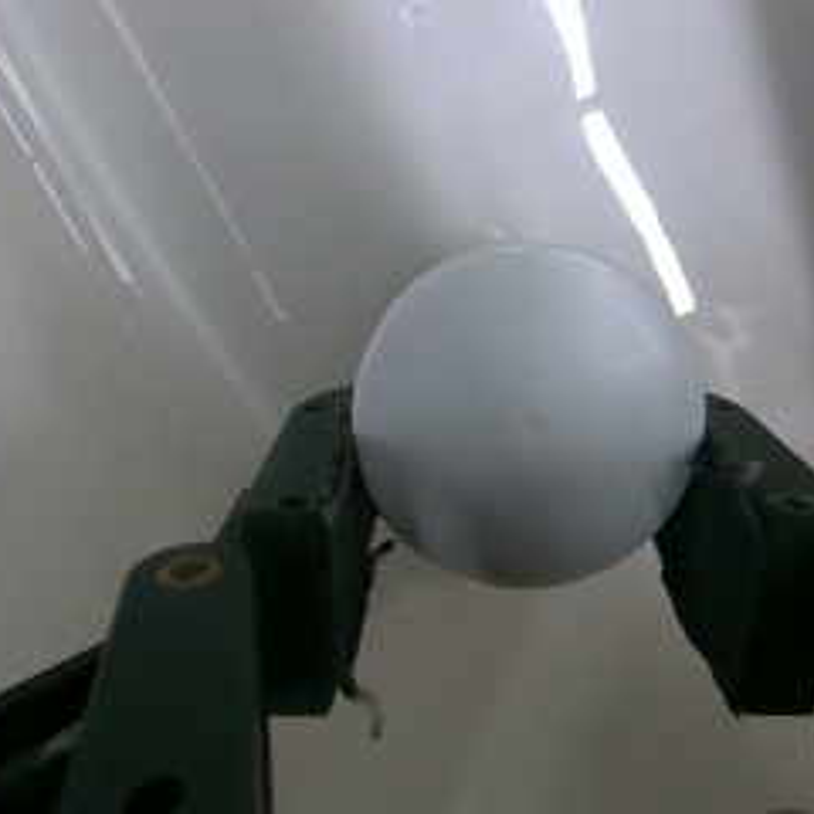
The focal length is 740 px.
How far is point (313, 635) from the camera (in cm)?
7.5
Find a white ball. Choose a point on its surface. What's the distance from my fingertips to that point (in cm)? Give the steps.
Where the fingertips would meet: pixel (511, 449), depth ≈ 11.2 cm
White ball: pixel (527, 415), depth ≈ 8.6 cm
Forward = object depth − fingertip depth = 8.6 − 11.2 = -2.6 cm
Right of the fingertips ≈ 0.0 cm
Down from the fingertips ≈ -0.5 cm
Distance = √(forward² + right² + down²) = √((-2.6)² + 0.0² + (-0.5)²) = 2.6 cm
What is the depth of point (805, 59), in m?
0.133
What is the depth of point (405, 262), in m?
0.143
